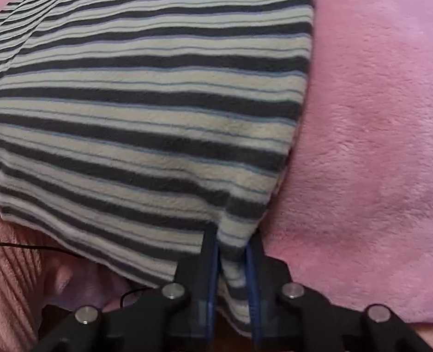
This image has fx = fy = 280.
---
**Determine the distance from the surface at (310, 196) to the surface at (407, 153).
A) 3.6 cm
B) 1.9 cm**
A

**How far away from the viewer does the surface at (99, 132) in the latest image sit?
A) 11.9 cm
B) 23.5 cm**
A

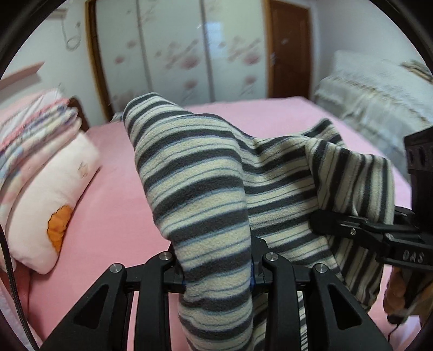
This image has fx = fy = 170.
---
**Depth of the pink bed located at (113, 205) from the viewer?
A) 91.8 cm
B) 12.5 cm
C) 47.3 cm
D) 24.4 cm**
C

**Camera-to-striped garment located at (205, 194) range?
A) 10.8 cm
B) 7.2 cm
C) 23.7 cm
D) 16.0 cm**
B

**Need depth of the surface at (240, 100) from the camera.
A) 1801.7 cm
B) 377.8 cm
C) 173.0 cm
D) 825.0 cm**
C

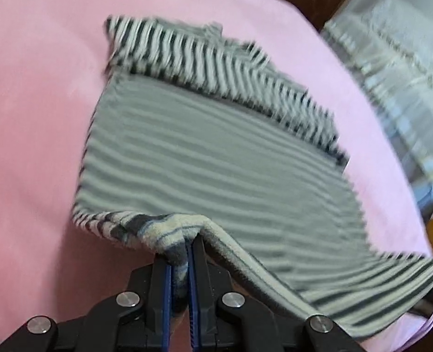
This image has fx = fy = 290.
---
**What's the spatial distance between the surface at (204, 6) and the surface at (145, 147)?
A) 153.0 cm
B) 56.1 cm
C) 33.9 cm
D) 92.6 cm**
B

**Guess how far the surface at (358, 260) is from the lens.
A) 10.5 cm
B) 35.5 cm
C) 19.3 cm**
B

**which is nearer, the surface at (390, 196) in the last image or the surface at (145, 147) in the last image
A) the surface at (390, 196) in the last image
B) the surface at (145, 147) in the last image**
B

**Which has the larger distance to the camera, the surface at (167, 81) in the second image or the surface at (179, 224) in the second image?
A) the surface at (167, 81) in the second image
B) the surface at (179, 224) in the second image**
A

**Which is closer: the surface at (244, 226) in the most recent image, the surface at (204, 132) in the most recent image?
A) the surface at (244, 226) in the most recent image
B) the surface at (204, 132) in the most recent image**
A

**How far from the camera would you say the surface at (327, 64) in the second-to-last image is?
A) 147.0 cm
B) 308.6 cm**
A

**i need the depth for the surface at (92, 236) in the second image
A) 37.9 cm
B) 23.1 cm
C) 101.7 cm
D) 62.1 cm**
A

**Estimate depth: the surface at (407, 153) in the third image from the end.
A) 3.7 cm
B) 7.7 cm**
B

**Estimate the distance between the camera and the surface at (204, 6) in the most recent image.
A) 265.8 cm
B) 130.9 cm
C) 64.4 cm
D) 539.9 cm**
C

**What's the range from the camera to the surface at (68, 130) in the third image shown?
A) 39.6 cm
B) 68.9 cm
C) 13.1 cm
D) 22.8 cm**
D

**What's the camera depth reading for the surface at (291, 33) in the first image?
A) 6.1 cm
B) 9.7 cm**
B

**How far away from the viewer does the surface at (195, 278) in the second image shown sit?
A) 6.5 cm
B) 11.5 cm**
A

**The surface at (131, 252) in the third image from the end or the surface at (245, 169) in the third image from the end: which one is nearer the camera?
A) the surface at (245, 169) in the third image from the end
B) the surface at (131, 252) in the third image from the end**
A

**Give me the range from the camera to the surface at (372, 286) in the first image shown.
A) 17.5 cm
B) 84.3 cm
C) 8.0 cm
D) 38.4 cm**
C

